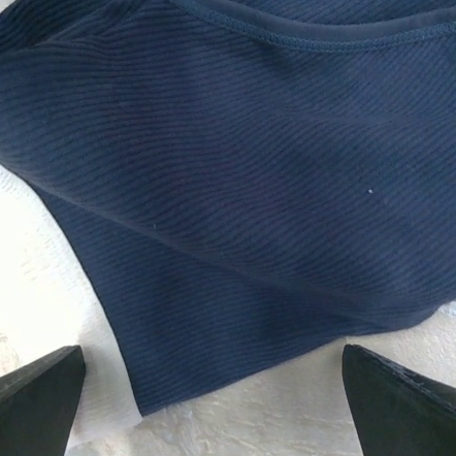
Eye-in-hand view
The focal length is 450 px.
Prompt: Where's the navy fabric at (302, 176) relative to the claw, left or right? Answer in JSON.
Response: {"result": "right"}

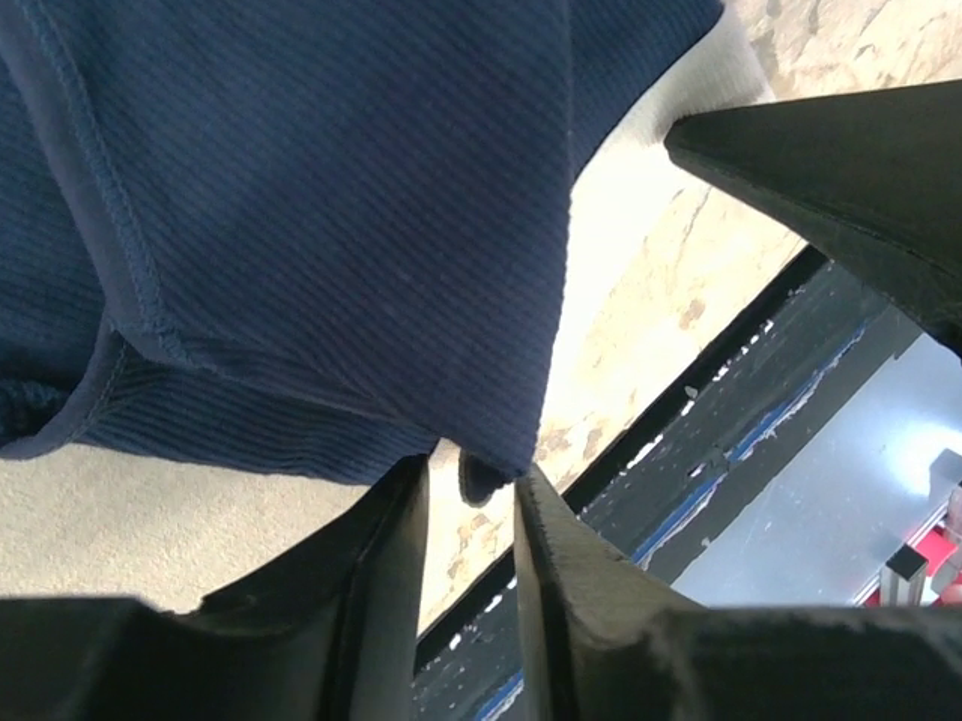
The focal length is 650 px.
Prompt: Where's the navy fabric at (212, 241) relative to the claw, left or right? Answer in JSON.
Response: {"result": "left"}

